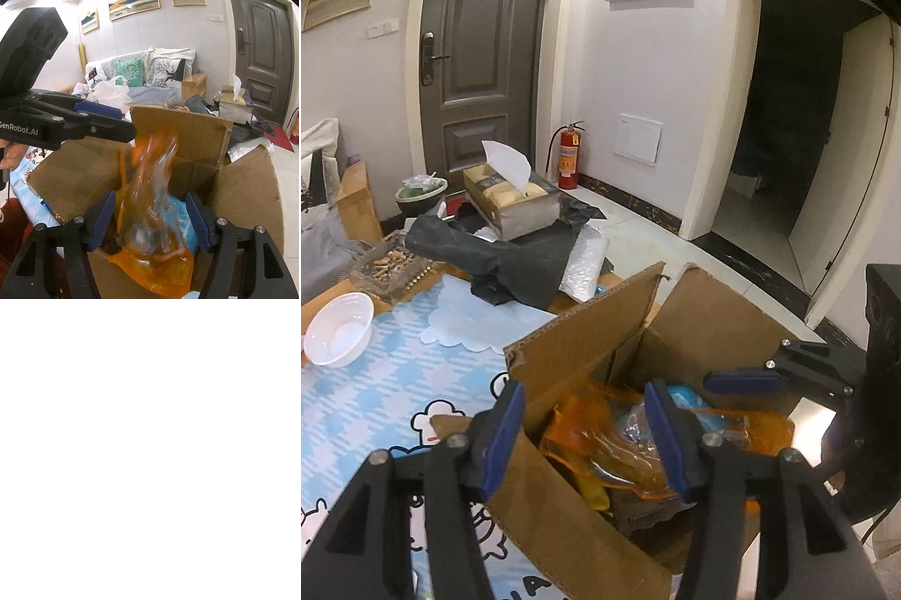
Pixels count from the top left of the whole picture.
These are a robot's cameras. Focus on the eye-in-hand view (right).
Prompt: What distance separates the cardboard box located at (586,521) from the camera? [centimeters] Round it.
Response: That's 11 cm.

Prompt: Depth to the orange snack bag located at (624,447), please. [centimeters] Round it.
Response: 18 cm from the camera.

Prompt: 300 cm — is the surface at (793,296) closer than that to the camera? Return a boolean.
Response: True

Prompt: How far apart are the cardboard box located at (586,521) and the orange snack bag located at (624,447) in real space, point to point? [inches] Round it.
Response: Around 3 in.

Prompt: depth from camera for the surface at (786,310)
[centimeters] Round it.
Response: Depth: 124 cm.

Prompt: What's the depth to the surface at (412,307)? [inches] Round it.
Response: About 15 in from the camera.

